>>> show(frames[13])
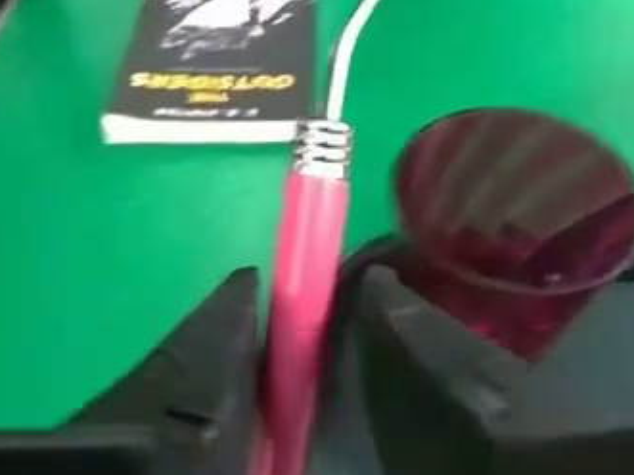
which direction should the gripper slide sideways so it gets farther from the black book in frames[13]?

right

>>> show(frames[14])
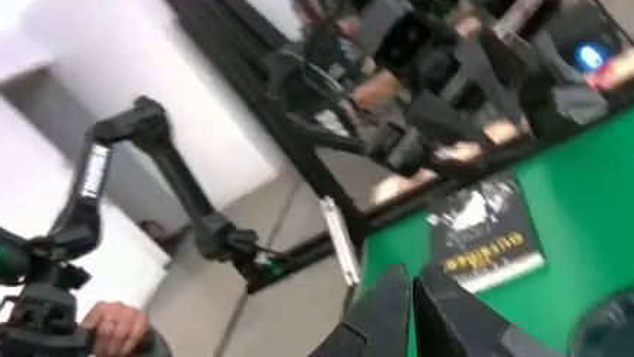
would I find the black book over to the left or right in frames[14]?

right

